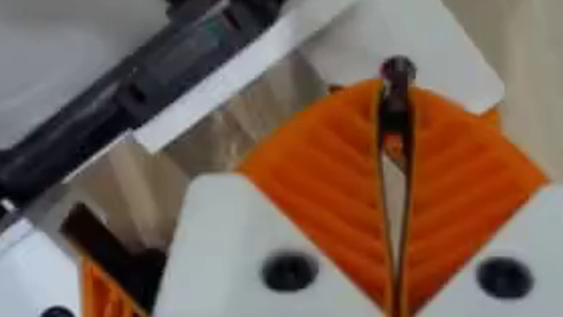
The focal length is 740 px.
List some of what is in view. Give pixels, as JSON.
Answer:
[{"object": "thin dark screw", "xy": [394, 87]}]

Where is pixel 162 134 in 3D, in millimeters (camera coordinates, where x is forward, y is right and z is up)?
(195, -30, 7)

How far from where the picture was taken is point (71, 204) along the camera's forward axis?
242mm

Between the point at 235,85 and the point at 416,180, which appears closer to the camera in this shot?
the point at 416,180

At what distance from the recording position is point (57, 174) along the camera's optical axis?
210 millimetres

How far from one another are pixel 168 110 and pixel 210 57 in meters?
0.018

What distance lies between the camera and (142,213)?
0.429 metres

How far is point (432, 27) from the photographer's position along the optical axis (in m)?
0.194

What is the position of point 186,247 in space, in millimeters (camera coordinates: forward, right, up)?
(125, -15, -14)

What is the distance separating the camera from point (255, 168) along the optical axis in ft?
0.479

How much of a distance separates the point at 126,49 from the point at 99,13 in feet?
0.062

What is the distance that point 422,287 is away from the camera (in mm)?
120

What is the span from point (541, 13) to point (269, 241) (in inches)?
10.94

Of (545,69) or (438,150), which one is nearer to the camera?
(438,150)

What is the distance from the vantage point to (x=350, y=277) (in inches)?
4.72

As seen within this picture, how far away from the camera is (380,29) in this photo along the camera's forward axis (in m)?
0.195

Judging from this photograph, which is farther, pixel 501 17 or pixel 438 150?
pixel 501 17

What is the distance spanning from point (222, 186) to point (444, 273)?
0.043 metres
